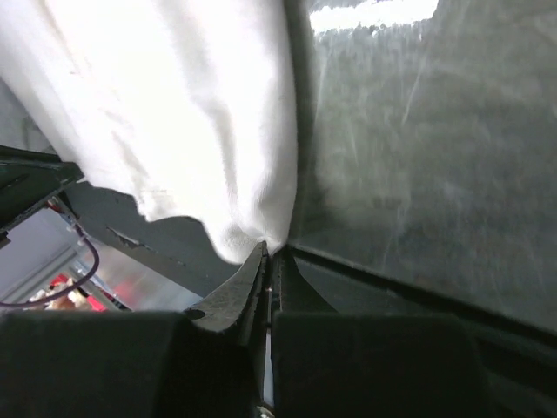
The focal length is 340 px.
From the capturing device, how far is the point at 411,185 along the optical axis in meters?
0.097

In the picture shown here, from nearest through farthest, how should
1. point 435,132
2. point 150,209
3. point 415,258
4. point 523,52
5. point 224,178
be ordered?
point 523,52 < point 435,132 < point 415,258 < point 224,178 < point 150,209

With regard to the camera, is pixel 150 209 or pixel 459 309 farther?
pixel 150 209

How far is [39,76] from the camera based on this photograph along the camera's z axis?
19.9 centimetres

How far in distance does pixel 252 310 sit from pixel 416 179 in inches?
2.22

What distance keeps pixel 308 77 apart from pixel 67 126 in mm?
204

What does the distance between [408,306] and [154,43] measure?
136 millimetres

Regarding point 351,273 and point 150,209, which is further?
point 150,209

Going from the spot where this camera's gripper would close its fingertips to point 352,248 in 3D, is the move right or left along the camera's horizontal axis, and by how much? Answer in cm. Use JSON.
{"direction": "right", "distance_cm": 3.2}

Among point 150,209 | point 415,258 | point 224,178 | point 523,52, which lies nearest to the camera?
point 523,52

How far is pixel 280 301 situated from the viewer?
84mm

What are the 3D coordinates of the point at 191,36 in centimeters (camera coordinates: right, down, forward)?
(-2.9, -5.3, 10.5)

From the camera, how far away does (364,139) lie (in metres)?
0.096

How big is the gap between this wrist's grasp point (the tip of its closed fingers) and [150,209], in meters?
0.112

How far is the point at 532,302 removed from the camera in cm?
10.0

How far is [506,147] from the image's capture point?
7.5cm

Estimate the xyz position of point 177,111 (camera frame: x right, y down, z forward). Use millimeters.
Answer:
(-42, -38, 134)

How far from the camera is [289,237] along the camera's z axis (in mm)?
159

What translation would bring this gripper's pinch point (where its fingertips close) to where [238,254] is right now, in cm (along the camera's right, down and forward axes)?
(-1.8, 0.5, 2.1)

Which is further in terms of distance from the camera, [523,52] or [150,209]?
[150,209]

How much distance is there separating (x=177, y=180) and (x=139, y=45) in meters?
0.076

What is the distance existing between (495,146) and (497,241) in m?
0.030

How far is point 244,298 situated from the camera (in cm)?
8.5

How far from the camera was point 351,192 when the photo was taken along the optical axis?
0.114 meters

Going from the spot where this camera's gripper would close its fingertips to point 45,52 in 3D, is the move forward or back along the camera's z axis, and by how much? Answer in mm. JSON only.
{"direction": "forward", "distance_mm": 24}

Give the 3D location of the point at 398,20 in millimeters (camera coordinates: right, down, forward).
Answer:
(23, -39, 71)

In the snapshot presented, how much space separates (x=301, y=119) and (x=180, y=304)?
0.368 m
